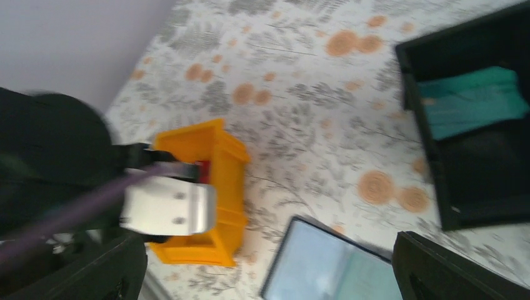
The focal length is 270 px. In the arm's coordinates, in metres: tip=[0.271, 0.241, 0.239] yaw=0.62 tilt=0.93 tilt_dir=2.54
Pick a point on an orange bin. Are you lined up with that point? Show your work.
Orange bin: pixel (199, 142)
Going straight down, the gripper lands at: (364, 263)
Error right in the picture ≈ -0.199 m
Error up in the picture ≈ 0.162 m
Picture right, in the arm's axes = (cos(yaw), sin(yaw)) = (cos(0.62), sin(0.62)) = (0.814, 0.581)
Picture up, in the arm's axes = (-sin(yaw), cos(yaw)) = (-0.581, 0.814)
Move = error right × picture right + error up × picture up = -0.199 × (0.814, 0.581) + 0.162 × (-0.581, 0.814) = (-0.256, 0.016) m
Goal = tip + move = (0.271, 0.241) + (-0.256, 0.016) = (0.015, 0.257) m
Distance to move = √((-0.256)² + 0.016²) = 0.256 m
Lined up (within 0.02 m)? 0.256 ≥ 0.02, so no
